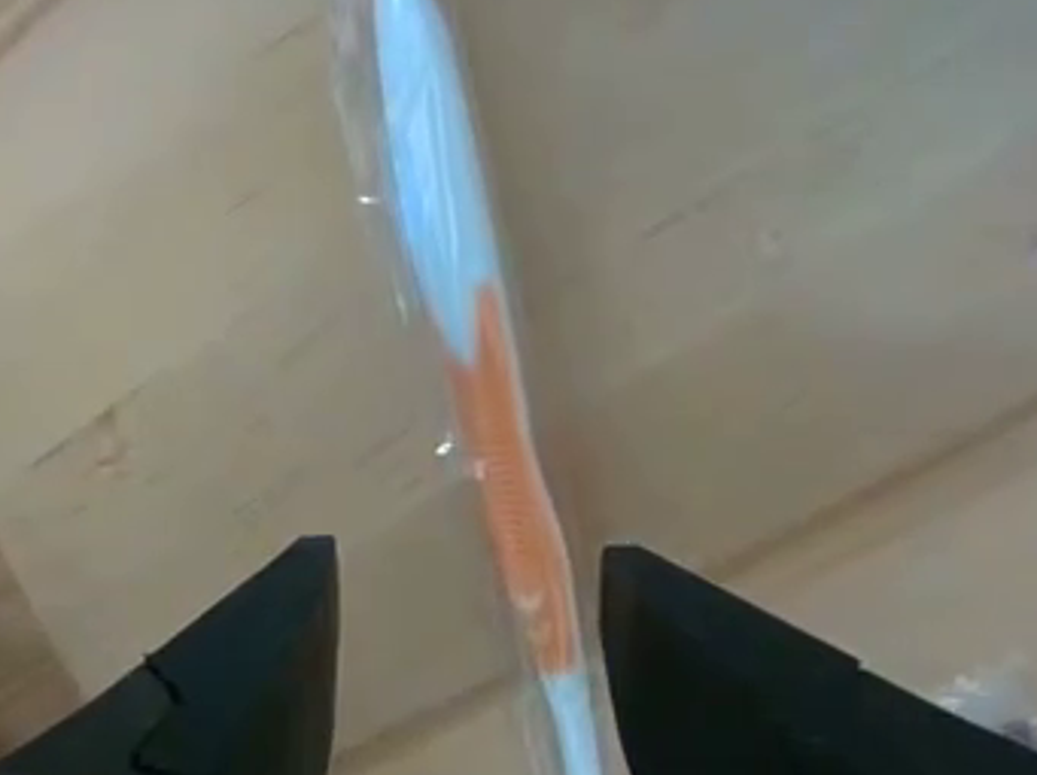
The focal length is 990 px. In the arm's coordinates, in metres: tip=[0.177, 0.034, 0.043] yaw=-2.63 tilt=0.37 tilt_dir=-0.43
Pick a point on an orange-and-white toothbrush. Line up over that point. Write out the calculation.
Orange-and-white toothbrush: pixel (445, 250)
Spot straight below the gripper: (512, 516)
Gap right in the picture ≈ -0.010 m
Gap up in the picture ≈ 0.042 m
Picture right, in the arm's axes = (cos(yaw), sin(yaw)) = (cos(-2.63), sin(-2.63)) = (-0.872, -0.490)
Picture up, in the arm's axes = (-sin(yaw), cos(yaw)) = (0.490, -0.872)
Move = gap right · picture right + gap up · picture up = -0.010 · (-0.872, -0.490) + 0.042 · (0.490, -0.872) = (0.029, -0.032) m
New position = tip + move = (0.177, 0.034) + (0.029, -0.032) = (0.206, 0.002) m
Length of the move = √(0.029² + (-0.032)²) = 0.043 m
Lined up to begin with (within 0.02 m)? 0.043 ≥ 0.02, so no
